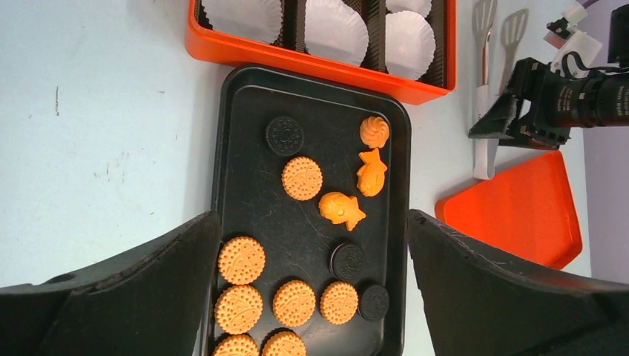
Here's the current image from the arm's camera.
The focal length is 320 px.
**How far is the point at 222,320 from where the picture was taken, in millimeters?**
310 mm.

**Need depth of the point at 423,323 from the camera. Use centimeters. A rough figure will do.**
43 cm.

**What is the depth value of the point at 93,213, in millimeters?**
281 mm.

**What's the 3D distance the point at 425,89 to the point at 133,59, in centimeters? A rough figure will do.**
32 cm.

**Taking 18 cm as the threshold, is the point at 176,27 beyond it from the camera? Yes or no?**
Yes.

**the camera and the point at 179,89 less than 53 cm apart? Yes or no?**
Yes.

